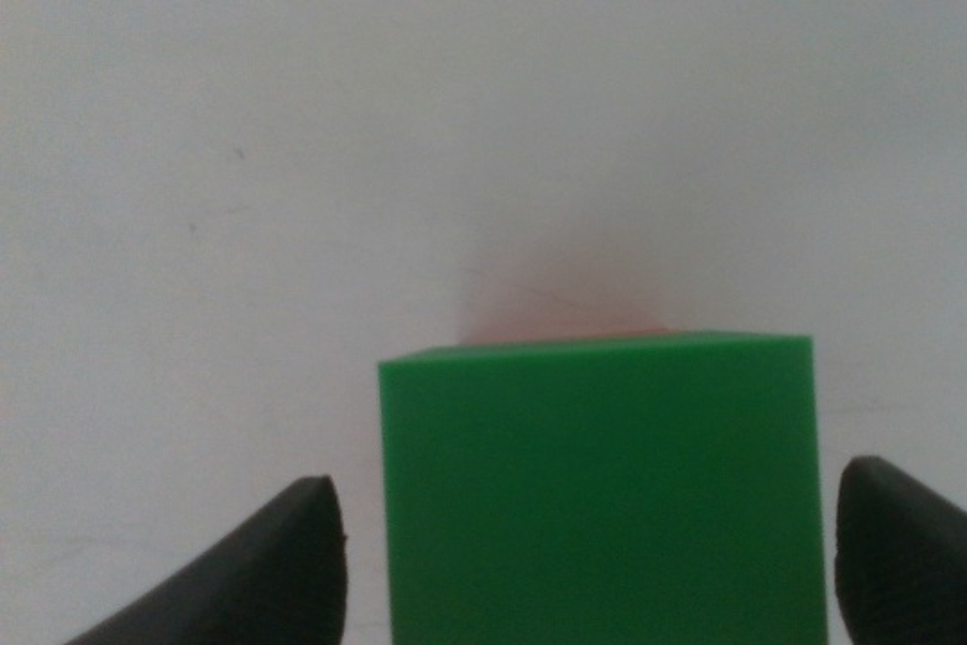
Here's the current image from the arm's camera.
Input: To center the gripper's aim on the green cube at (602, 481), which vertical direction in the camera picture?
Output: up
Input: How far is the green cube at (602, 481) from where the picture was taken, in centimetres?
Output: 10.2 cm
